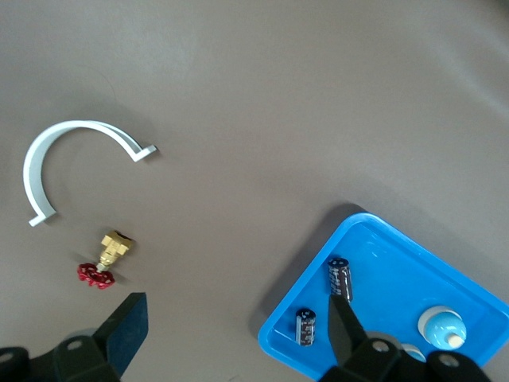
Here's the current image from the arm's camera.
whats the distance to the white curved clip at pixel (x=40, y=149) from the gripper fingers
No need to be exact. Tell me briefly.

0.38 metres away.

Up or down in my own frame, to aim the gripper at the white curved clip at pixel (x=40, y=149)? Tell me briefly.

It's up.

